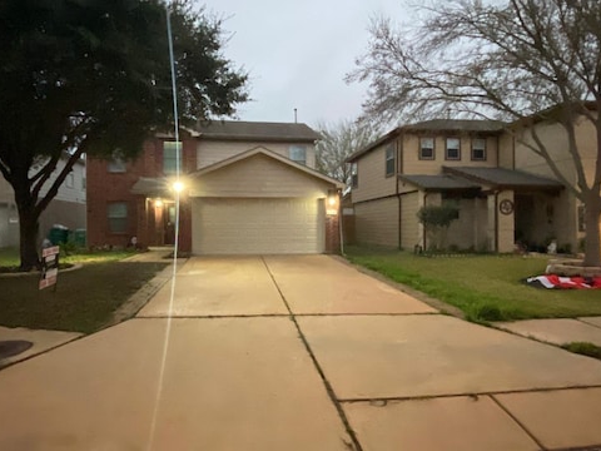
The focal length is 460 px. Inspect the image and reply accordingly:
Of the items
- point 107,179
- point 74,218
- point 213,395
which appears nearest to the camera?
point 213,395

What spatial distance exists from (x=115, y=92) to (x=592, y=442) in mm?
8656

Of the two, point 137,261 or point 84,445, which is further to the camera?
point 137,261

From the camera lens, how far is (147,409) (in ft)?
11.6

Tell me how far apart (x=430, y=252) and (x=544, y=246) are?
15.7 ft

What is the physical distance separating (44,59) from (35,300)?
13.3ft

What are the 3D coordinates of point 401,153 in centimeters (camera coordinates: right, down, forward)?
(424, -304, 1952)

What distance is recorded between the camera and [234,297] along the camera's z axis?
8248 millimetres

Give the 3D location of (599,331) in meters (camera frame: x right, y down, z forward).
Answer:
(3.90, 1.38, 6.12)

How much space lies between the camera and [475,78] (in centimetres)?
1087

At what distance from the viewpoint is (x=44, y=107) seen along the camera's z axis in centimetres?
847

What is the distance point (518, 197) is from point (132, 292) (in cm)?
1675

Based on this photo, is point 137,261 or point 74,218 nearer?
point 137,261

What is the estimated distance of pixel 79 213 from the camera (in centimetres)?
2828

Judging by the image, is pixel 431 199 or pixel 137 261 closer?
pixel 137 261

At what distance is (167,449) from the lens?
2.97 meters

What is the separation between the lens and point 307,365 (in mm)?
4609

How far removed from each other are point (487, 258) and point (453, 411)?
12757 mm

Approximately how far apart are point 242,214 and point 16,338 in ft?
38.7

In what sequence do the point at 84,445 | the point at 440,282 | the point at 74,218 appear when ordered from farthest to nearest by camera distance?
the point at 74,218 > the point at 440,282 > the point at 84,445

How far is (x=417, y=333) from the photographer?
19.3 ft

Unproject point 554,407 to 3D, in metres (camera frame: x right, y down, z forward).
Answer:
(2.00, 1.44, 3.68)

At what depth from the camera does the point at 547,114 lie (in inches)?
477
